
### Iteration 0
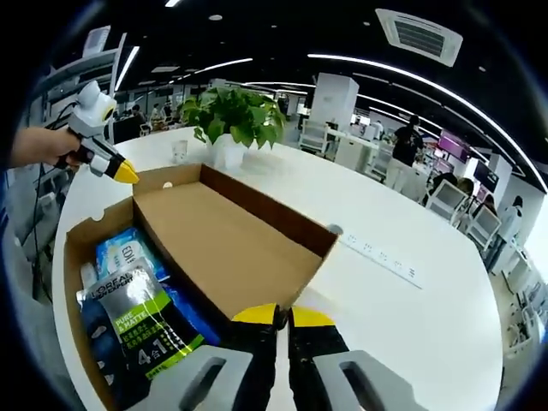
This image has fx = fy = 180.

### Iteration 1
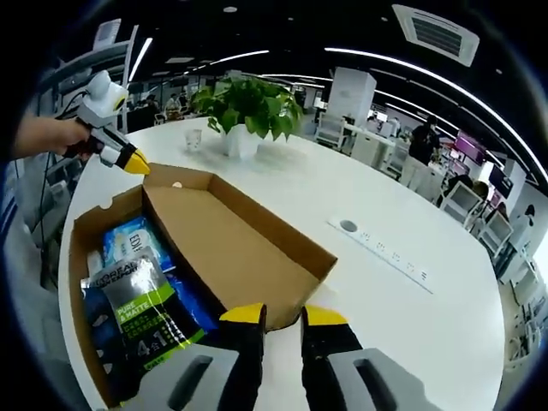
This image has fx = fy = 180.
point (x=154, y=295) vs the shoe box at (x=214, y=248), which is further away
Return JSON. {"result": "shoe box at (x=214, y=248)"}
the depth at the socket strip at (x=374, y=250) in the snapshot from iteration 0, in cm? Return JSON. {"result_cm": 36.5}
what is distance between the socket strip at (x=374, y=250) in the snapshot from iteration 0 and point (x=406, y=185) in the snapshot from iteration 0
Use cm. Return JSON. {"result_cm": 263.9}
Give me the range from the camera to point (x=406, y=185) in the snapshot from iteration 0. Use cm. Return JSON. {"result_cm": 227.0}
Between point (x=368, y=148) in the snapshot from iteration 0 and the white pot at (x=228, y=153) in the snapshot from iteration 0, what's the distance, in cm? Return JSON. {"result_cm": 292.6}
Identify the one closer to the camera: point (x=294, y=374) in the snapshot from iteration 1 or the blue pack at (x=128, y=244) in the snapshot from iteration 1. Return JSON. {"result": "point (x=294, y=374) in the snapshot from iteration 1"}
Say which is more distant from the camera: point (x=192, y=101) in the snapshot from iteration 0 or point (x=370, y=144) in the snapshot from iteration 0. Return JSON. {"result": "point (x=370, y=144) in the snapshot from iteration 0"}
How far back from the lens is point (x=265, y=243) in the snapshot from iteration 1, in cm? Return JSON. {"result_cm": 26.9}
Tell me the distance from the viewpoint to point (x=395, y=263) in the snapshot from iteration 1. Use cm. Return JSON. {"result_cm": 31.2}
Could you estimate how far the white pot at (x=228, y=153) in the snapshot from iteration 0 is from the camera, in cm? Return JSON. {"result_cm": 58.0}
